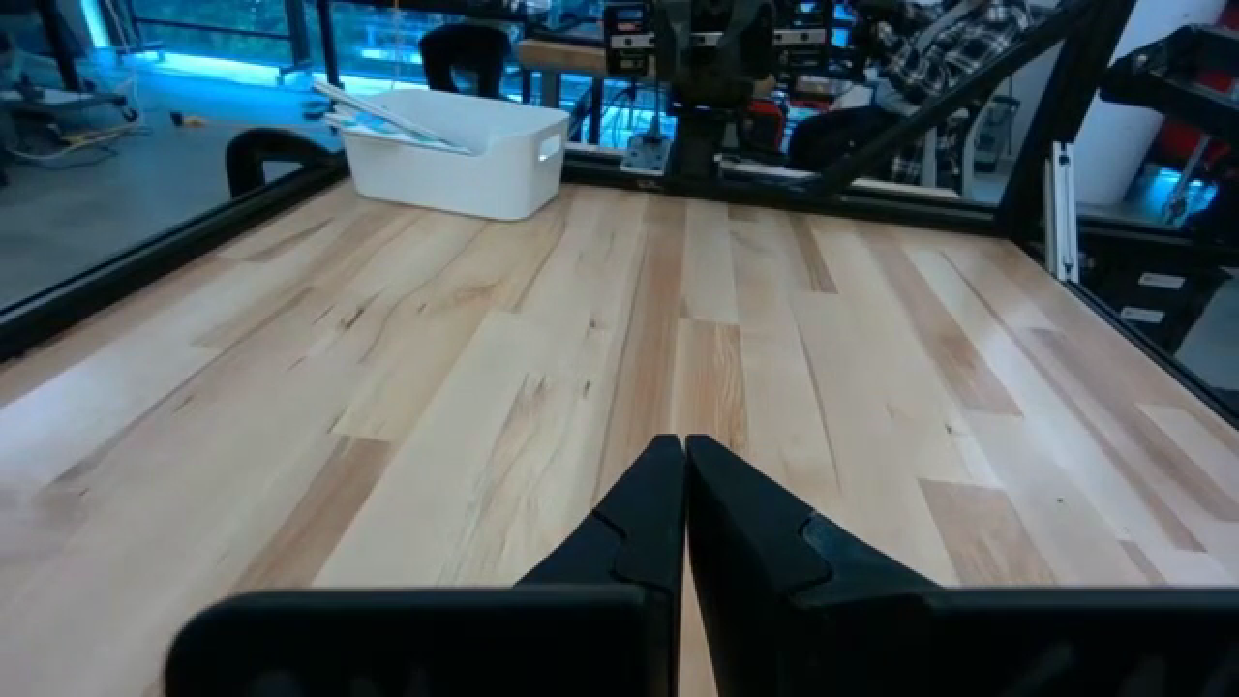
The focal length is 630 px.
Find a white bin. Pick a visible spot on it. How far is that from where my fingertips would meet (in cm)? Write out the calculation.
Where the fingertips would meet: pixel (683, 464), depth ≈ 11.0 cm
White bin: pixel (496, 182), depth ≈ 57.0 cm
Ahead = object depth − fingertip depth = 57.0 − 11.0 = 46.0 cm
Right of the fingertips ≈ -12.7 cm
Down from the fingertips ≈ -17.6 cm
Distance = √(ahead² + right² + down²) = √(46.0² + (-12.7)² + (-17.6)²) = 50.9 cm
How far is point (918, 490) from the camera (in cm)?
32.1
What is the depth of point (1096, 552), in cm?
29.5
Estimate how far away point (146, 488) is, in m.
0.27
